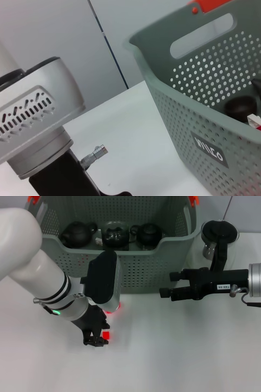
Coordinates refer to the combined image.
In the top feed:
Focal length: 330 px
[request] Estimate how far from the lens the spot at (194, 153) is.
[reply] Looks like 36.0 centimeters.
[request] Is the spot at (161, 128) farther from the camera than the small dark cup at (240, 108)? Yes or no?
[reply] yes
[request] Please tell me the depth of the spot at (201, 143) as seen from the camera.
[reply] Somewhere near 32.0 centimeters.
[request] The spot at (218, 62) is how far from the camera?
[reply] The spot at (218, 62) sits about 49.1 centimeters away.
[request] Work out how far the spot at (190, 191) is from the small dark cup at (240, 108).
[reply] Best guess: 15.8 centimeters.
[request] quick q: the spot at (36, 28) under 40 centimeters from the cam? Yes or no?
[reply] no
